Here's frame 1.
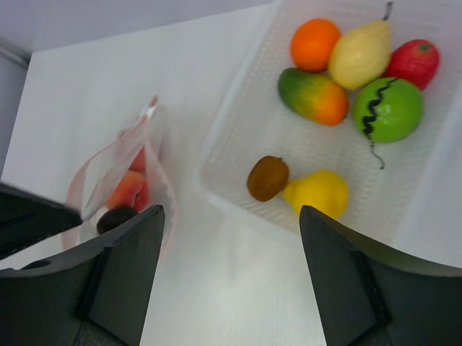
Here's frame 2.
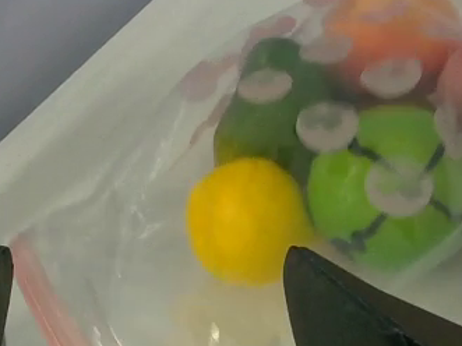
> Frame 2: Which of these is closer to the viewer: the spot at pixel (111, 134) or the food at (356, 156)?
Closer: the food at (356, 156)
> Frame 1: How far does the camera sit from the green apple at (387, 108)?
33.5 cm.
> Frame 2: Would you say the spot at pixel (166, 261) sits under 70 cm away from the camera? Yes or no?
yes
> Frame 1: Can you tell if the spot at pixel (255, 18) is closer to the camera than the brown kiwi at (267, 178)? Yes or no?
no
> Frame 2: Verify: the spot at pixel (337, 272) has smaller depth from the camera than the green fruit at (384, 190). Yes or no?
yes
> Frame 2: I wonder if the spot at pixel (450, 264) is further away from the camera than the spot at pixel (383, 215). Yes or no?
yes
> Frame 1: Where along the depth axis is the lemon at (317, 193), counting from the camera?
35.1 cm, roughly.
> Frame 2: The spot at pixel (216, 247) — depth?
Roughly 28.9 cm.
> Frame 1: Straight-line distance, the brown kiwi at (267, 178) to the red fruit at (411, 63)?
Just about 23.4 cm.
